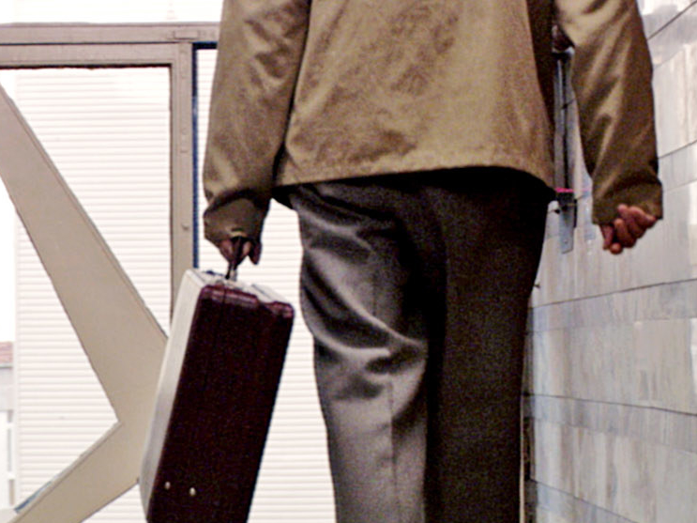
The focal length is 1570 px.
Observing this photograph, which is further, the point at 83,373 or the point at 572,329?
the point at 83,373

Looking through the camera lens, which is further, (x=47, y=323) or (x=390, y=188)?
(x=47, y=323)

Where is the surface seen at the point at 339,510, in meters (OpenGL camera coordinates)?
(-0.01, -0.30, -1.92)

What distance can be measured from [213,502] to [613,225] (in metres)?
0.71

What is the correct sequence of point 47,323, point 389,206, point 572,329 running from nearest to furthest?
point 389,206
point 572,329
point 47,323

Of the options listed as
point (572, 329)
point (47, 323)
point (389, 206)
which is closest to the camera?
point (389, 206)

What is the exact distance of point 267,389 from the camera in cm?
221

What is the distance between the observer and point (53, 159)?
538 centimetres

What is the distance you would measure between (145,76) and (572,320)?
1.86m

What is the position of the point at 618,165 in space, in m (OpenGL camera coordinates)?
(0.34, 0.12, -2.02)

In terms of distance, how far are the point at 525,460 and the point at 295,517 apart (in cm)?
93

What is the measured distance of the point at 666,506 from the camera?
10.9 feet

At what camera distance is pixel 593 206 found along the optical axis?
200 centimetres

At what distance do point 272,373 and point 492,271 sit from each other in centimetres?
39

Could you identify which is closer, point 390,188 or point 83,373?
point 390,188

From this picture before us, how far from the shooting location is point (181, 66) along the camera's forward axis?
5361mm

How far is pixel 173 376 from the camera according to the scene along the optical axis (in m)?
2.29

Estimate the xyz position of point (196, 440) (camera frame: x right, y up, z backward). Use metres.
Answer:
(-0.22, -0.26, -2.26)

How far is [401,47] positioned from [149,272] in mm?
3506

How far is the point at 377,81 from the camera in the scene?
1949 millimetres

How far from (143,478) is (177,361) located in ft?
1.09

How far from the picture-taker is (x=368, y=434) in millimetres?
1901

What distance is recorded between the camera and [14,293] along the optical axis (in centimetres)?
532
